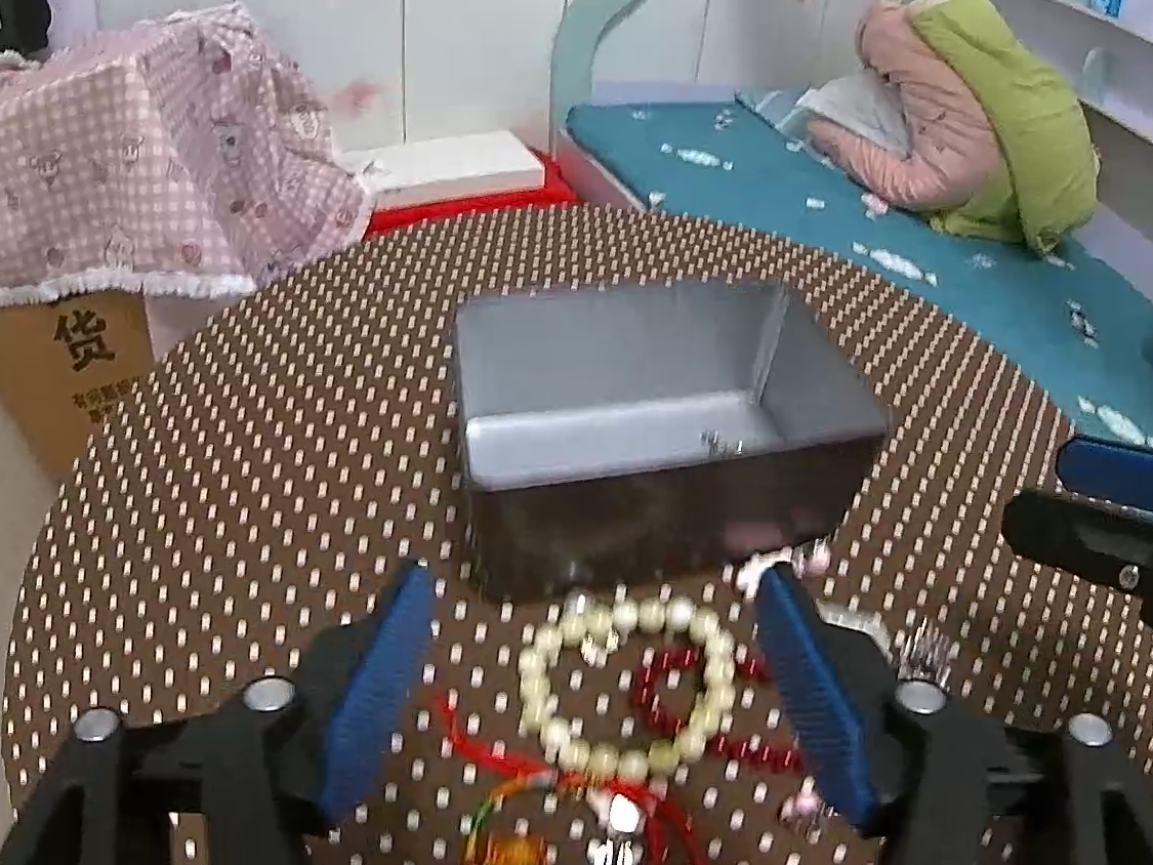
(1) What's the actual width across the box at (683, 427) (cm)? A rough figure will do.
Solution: 11 cm
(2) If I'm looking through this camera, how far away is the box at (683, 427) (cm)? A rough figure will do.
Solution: 28 cm
